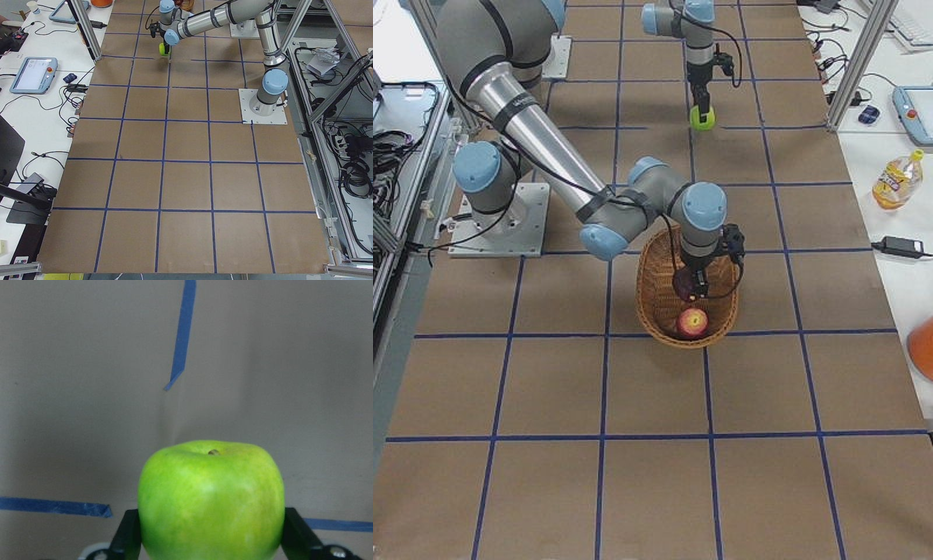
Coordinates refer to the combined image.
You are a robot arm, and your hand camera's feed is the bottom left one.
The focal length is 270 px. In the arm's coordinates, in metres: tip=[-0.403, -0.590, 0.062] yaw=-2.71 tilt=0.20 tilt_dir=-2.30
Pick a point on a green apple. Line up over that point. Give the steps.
Green apple: pixel (211, 498)
Spot straight below the gripper: (209, 518)
Gap right in the image ≈ -0.007 m
Gap up in the image ≈ 0.022 m
Image right, in the arm's axes = (cos(yaw), sin(yaw)) = (cos(-2.71), sin(-2.71)) = (-0.908, -0.418)
Image up, in the arm's axes = (-sin(yaw), cos(yaw)) = (0.418, -0.908)
Move = gap right * image right + gap up * image up = -0.007 * (-0.908, -0.418) + 0.022 * (0.418, -0.908) = (0.016, -0.017) m
Target = tip + move = (-0.403, -0.590) + (0.016, -0.017) = (-0.387, -0.607) m
Distance to move = sqrt(0.016^2 + (-0.017)^2) = 0.023 m
Lined up to begin with (within 0.02 m)? 0.023 >= 0.02, so no
